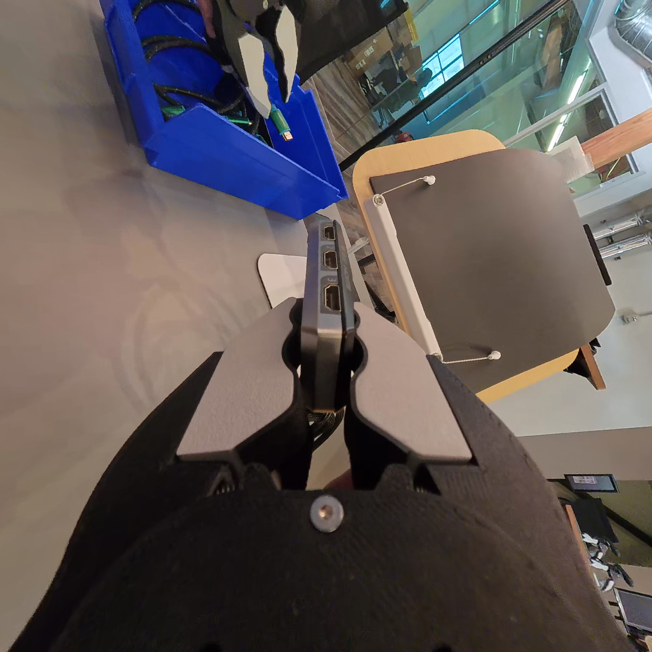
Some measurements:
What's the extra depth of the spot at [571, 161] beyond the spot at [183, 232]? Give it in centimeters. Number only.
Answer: 92
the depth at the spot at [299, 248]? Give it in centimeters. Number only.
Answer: 48
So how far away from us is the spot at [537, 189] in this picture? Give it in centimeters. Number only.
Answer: 40
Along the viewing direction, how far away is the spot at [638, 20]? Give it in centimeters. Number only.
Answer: 225
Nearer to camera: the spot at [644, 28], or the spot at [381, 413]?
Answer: spot at [381, 413]
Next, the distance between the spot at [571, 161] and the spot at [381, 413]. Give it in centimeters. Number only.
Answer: 176
